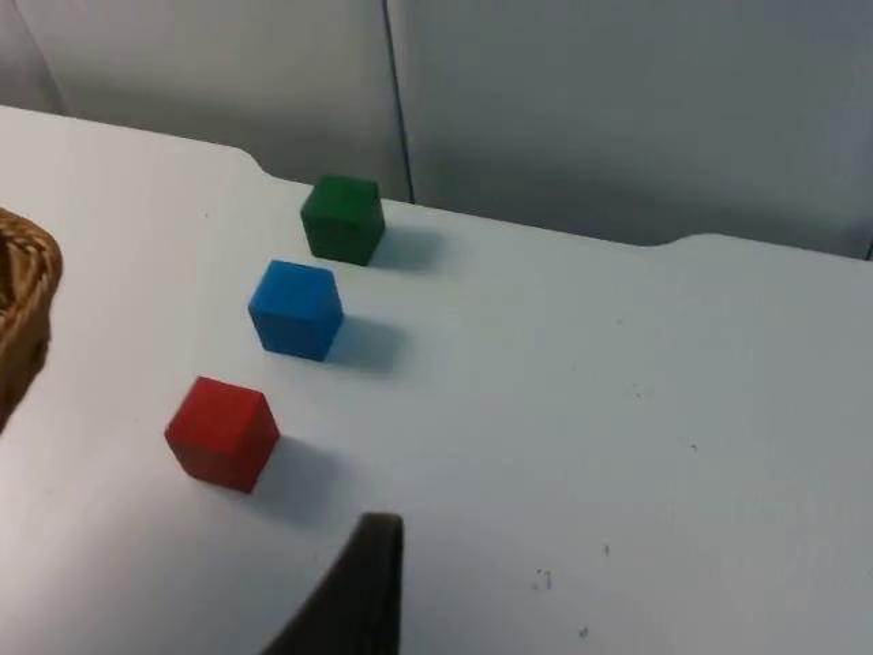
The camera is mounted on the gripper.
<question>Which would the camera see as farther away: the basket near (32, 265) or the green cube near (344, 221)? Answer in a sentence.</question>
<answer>When the basket near (32, 265) and the green cube near (344, 221) are compared by camera distance, the farther is the green cube.</answer>
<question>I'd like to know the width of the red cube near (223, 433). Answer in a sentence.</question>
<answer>The red cube near (223, 433) is approximately 6.8cm in width.</answer>
